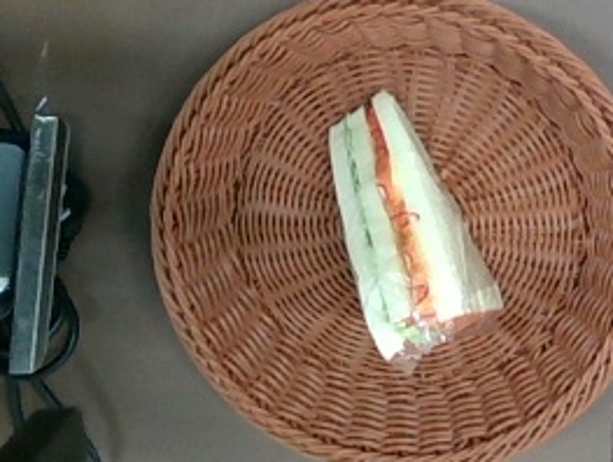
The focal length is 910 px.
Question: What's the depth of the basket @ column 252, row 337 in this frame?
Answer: 592 mm

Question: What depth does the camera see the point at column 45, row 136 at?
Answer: 521 mm

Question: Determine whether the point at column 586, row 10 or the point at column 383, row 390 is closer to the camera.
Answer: the point at column 586, row 10

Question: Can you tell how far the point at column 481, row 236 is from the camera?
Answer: 548 mm

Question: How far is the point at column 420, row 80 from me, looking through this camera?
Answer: 532 mm

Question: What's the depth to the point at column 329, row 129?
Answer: 553 mm

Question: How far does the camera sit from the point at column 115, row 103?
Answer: 593 mm

